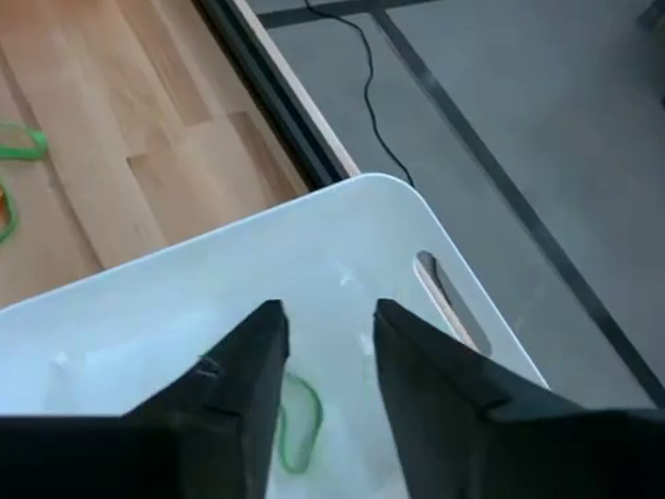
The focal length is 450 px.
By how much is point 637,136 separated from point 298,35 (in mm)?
1396

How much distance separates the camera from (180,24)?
318 mm

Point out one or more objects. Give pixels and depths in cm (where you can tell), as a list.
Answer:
- black frame rail [268, 96]: 29.5 cm
- green band [299, 415]
- white basket [200, 290]: 21.1 cm

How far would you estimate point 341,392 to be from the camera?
24.0 cm

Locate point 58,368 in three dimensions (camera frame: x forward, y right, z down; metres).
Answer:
(0.197, -0.126, 0.054)

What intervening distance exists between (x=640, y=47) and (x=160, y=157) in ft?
8.425

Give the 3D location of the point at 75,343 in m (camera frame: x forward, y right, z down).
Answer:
(0.190, -0.113, 0.041)

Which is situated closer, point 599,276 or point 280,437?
point 280,437

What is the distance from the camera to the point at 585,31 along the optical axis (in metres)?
2.087

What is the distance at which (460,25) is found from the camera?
6.041 ft

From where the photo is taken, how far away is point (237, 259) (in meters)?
0.203

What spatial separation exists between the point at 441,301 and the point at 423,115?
56.81 inches

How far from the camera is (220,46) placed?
0.320 m

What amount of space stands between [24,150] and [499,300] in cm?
130.0

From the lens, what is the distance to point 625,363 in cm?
139.7

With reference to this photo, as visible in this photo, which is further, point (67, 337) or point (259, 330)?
point (67, 337)

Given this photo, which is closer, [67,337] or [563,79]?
[67,337]

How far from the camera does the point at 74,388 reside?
202 mm
